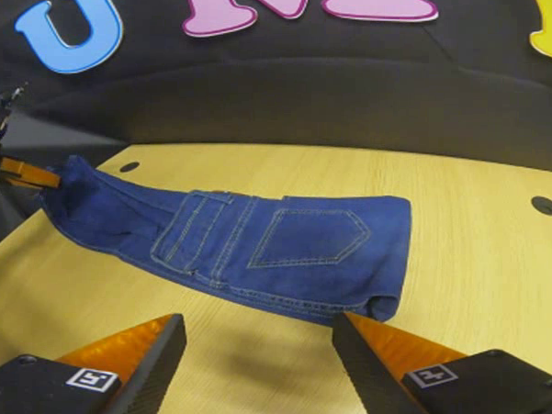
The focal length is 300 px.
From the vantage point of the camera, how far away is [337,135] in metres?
0.544

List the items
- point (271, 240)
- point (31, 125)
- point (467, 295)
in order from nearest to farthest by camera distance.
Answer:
point (467, 295) → point (271, 240) → point (31, 125)

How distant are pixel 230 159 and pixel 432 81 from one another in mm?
427

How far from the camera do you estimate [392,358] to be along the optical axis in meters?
0.096

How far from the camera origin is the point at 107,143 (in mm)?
762

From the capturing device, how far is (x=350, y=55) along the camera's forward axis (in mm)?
383

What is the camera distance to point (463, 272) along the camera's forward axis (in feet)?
0.970

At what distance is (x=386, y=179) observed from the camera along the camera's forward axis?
18.63 inches

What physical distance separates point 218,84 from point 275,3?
0.219 metres

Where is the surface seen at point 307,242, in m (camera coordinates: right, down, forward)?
(0.040, 0.051, 0.368)

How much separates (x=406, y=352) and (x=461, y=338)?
0.700 ft

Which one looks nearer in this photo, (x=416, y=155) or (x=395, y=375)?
(x=395, y=375)

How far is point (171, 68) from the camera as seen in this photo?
1.613 ft

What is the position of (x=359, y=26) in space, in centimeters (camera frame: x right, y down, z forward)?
(12.5, -29.3, 33.4)

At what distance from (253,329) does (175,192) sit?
1.029 ft

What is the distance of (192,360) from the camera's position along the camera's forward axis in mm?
271

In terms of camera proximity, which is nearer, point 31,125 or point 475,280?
point 475,280

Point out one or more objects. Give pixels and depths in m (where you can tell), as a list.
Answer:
- jeans [253, 249]: 0.382 m
- desk [491, 275]: 0.278 m
- cuffs [78, 189]
